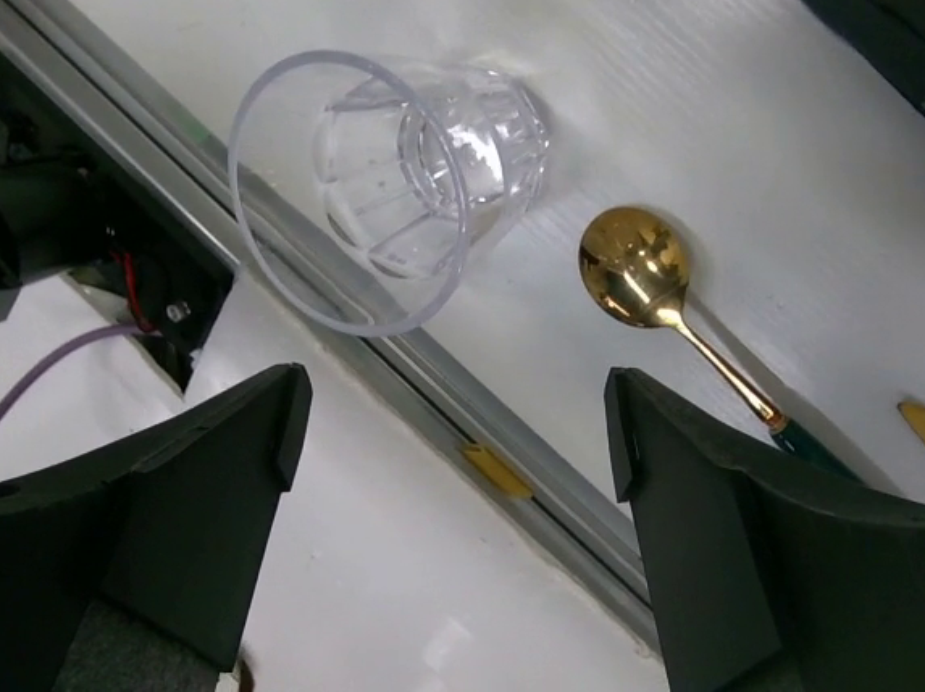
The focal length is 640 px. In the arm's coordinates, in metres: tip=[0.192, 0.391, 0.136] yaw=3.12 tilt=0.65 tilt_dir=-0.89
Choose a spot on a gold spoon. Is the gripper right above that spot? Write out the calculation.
Gold spoon: at (635, 271)
Going straight down, the gripper lands at: (600, 247)
Error right in the picture ≈ 0.014 m
Error up in the picture ≈ -0.007 m
Picture right, in the arm's axes = (cos(yaw), sin(yaw)) = (cos(3.12), sin(3.12)) = (-1.000, 0.022)
Picture up, in the arm's axes = (-sin(yaw), cos(yaw)) = (-0.022, -1.000)
Move = error right × picture right + error up × picture up = 0.014 × (-1.000, 0.022) + (-0.007) × (-0.022, -1.000) = (-0.014, 0.007) m
Goal = tip + move = (0.192, 0.391) + (-0.014, 0.007) = (0.178, 0.398) m
Distance to move = √((-0.014)² + 0.007²) = 0.016 m
Lined up (within 0.02 m)? 0.016 < 0.02, so yes
